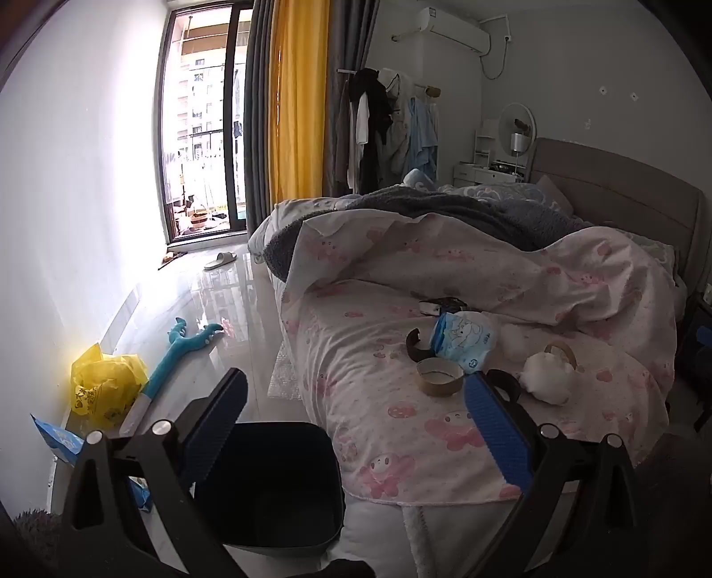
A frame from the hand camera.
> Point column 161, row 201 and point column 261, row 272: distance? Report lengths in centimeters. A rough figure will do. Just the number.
121
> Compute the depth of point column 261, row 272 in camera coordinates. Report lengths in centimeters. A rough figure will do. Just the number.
160
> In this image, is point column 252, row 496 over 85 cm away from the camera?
no
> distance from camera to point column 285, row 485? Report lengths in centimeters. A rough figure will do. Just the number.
51
